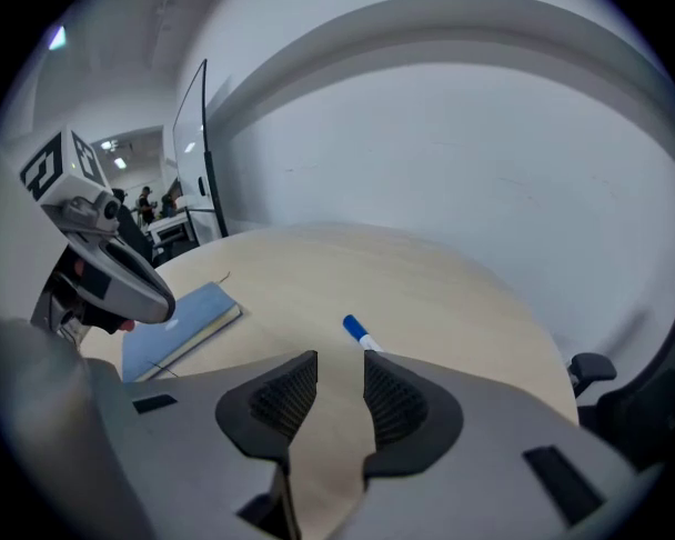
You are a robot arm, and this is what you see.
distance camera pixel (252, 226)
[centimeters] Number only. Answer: 128.9
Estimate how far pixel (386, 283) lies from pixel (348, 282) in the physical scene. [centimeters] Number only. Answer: 7.8
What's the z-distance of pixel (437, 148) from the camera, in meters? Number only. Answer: 0.434
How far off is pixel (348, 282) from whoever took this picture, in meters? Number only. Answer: 0.334
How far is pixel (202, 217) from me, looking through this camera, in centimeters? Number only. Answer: 209.4
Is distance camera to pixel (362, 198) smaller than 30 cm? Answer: no
